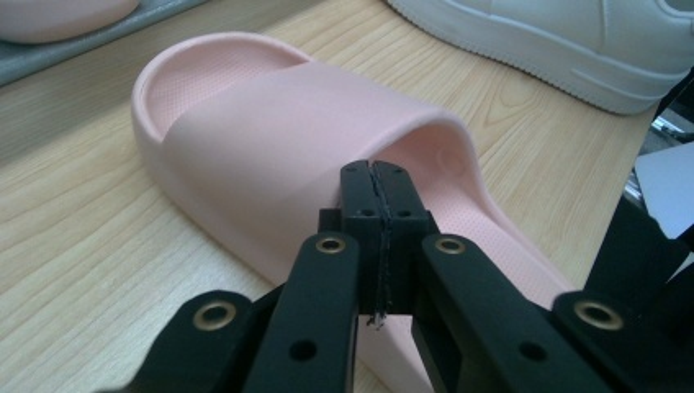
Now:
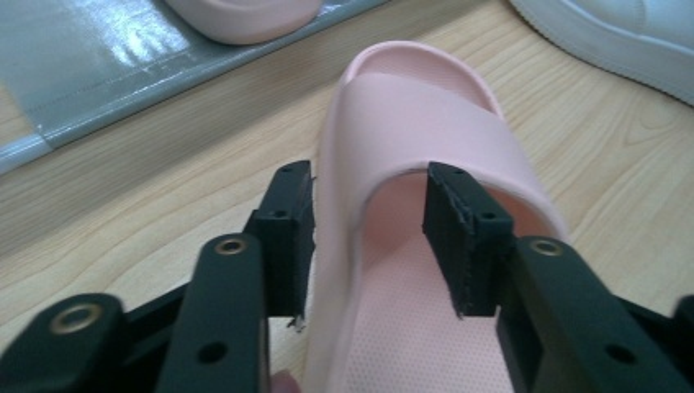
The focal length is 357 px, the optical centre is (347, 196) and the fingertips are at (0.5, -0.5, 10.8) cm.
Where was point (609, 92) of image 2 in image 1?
[472, 73]
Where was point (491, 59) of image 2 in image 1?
[352, 46]
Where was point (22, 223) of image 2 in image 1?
out of view
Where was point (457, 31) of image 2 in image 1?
[315, 18]
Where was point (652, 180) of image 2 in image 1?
[510, 158]
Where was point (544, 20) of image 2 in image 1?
[405, 3]
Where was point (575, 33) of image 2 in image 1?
[434, 15]
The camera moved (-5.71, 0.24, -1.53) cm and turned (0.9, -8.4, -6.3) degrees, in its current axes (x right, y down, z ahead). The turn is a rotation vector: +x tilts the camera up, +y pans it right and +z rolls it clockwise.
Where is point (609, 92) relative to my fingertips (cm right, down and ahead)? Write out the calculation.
Match in image 1: (472, 73)
Lens distortion: small
Corrected for the turn = (472, 73) rotated by (-0.9, 8.4, 6.3) degrees = (547, 89)
Parallax in x = 547 - 609 = -62 px
Pixels from centre = 547 - 347 = 200 px
Depth = (focal length * move right - pixels from centre * move ahead) / parallax = (357 * (-5.71) - 200 * (-1.53)) / (-62) = (-2038.47 - (-306)) / (-62) = -1732.47 / (-62) = 27.9 cm
Right of the camera: about 20.8 cm
Down from the camera: about -8.2 cm
Offset = (right, down, depth) - fingertips = (20.8, -8.2, 27.9) - (0.5, -0.5, 10.8) = (20.3, -7.7, 17.1) cm
Between the fingers? no
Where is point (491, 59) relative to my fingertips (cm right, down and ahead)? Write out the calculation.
Match in image 1: (352, 46)
Lens distortion: small
Corrected for the turn = (352, 46) rotated by (-0.9, 8.4, 6.3) degrees = (421, 55)
Parallax in x = 421 - 491 = -70 px
Pixels from centre = 421 - 347 = 74 px
Depth = (focal length * move right - pixels from centre * move ahead) / parallax = (357 * (-5.71) - 74 * (-1.53)) / (-70) = (-2038.47 - (-113.22)) / (-70) = -1925.25 / (-70) = 27.5 cm
Right of the camera: about 11.3 cm
Down from the camera: about -10.7 cm
Offset = (right, down, depth) - fingertips = (11.3, -10.7, 27.5) - (0.5, -0.5, 10.8) = (10.8, -10.2, 16.7) cm
Between the fingers? no
